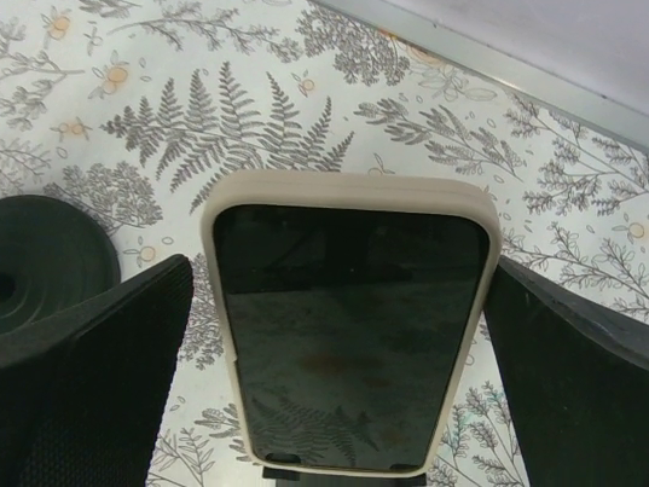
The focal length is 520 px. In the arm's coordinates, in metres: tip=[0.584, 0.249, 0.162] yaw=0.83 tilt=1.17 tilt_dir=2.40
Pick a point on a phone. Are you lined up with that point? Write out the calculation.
Phone: pixel (355, 330)
Where the gripper would land if it went straight down: (336, 267)
Error right in the picture ≈ 0.006 m
Error up in the picture ≈ -0.018 m
Picture right, in the arm's axes = (cos(yaw), sin(yaw)) = (cos(0.83), sin(0.83)) = (0.675, 0.738)
Picture up, in the arm's axes = (-sin(yaw), cos(yaw)) = (-0.738, 0.675)
Move = error right × picture right + error up × picture up = 0.006 × (0.675, 0.738) + (-0.018) × (-0.738, 0.675) = (0.017, -0.008) m
Target = tip + move = (0.584, 0.249) + (0.017, -0.008) = (0.601, 0.241) m
Distance to move = √(0.017² + (-0.008)²) = 0.019 m
Lined up (within 0.02 m)? 0.019 < 0.02, so yes
